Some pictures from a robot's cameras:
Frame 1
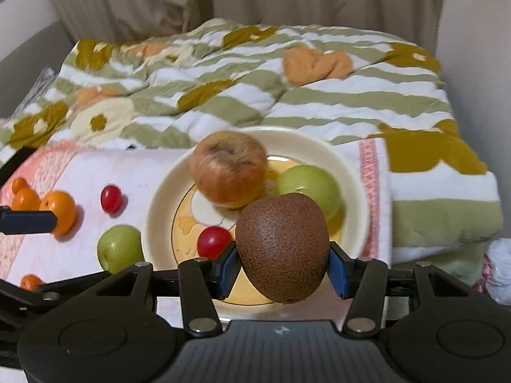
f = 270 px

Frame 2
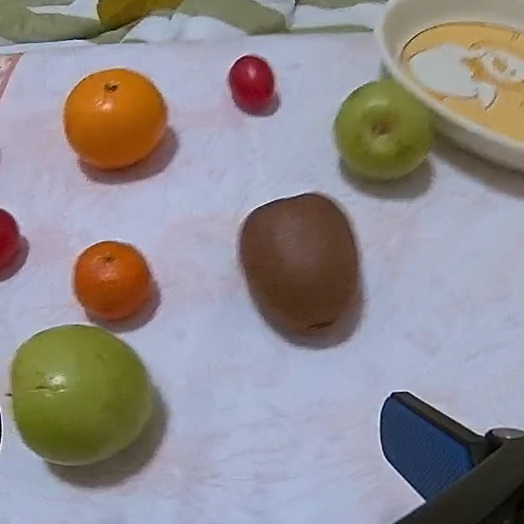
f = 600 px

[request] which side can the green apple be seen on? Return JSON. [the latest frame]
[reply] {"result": "left"}
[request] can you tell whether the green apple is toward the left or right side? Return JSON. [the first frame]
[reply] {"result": "left"}
